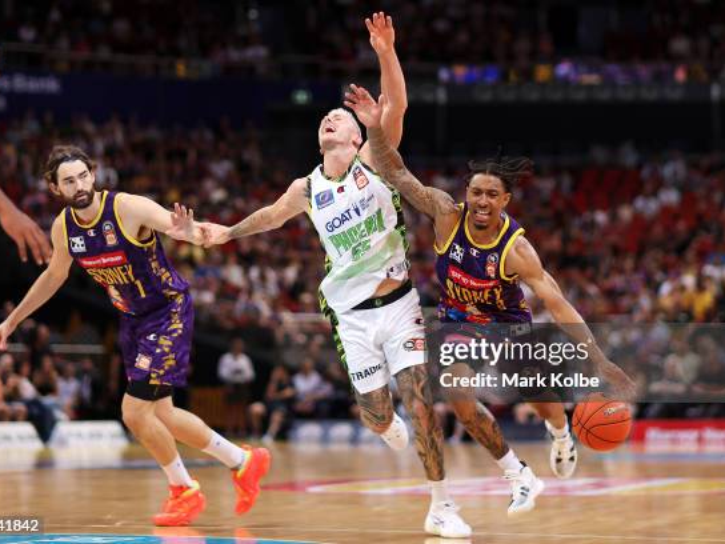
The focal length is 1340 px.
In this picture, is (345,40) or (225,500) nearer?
(225,500)

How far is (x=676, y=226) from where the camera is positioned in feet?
93.1

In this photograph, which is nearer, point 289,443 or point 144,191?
point 289,443

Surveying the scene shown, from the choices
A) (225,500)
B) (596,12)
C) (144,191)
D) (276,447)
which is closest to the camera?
(225,500)

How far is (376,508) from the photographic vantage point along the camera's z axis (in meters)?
10.4

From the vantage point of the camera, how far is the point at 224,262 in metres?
24.9

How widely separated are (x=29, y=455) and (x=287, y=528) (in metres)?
9.38

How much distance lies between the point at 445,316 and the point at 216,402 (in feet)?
43.8

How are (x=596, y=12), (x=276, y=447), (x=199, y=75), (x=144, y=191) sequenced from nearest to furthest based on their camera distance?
(x=276, y=447) < (x=144, y=191) < (x=199, y=75) < (x=596, y=12)

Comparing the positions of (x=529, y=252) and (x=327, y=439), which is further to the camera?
(x=327, y=439)

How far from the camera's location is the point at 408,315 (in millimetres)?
8909

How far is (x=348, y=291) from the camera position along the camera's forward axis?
9000 mm

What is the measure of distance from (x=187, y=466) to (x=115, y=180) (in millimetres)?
12058

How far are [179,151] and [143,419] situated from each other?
842 inches

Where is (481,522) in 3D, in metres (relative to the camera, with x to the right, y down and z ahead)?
(0.84, 1.76, 9.48)

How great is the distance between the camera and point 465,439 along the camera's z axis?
70.6ft

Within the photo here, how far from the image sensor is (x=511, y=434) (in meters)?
21.0

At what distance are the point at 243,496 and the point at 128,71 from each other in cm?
2340

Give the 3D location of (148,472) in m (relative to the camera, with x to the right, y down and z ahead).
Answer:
(-2.32, 2.18, 14.57)

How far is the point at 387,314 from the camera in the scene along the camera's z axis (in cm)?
888

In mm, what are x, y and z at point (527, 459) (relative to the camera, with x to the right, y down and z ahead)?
(2012, 2289, 16456)

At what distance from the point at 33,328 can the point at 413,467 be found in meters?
8.52

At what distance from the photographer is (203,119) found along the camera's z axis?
32717mm
